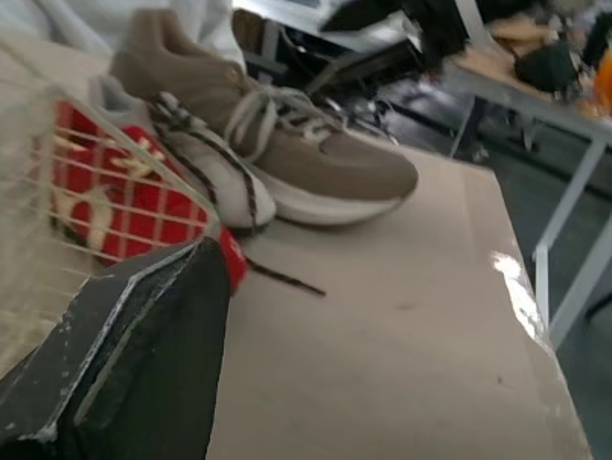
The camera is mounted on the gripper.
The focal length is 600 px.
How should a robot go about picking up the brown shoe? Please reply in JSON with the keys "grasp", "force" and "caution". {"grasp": "pinch the collar or heel from above", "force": "gentle to moderate, as the upper is soft", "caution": "avoid snagging the laces or the nearby mesh"}
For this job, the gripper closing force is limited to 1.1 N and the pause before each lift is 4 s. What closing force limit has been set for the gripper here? 1.1 N
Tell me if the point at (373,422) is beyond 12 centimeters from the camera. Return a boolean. True
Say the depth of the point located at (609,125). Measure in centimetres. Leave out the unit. 121.3
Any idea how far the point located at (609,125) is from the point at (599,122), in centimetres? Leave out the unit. 2.6
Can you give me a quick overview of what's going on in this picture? A couple of shoes, one of them brown with a pale sole, sit on a tan surface next to a cream-coloured mesh with something red and patterned behind it. A dark, scuffed gripper part pokes in from the lower left. The background is a blurry, cluttered workspace with a metal-legged table on the right.
